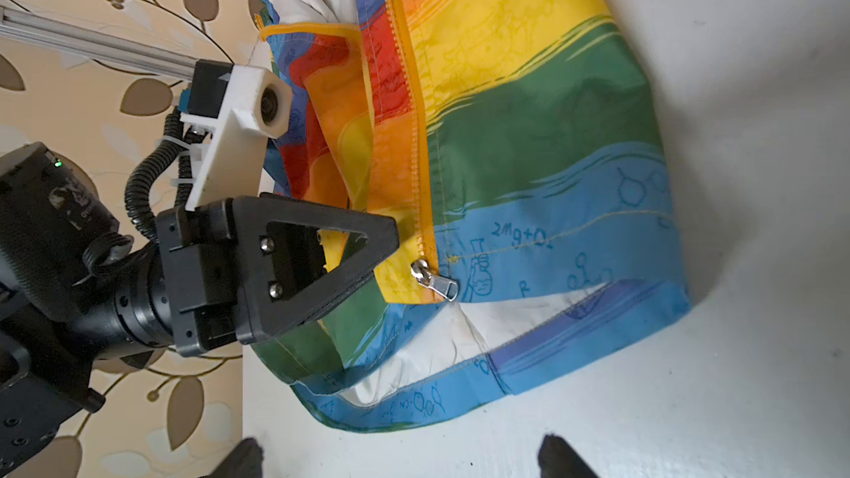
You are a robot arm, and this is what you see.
> Packing a shelf left to right in the order shown in the photo, does the adjoining blue hem at x=634, y=307 go in after or before the silver zipper slider at x=443, y=285?
after
> From the camera's viewpoint, on which side of the silver zipper slider at x=443, y=285 is the adjoining blue hem at x=634, y=307 located: left or right?
right
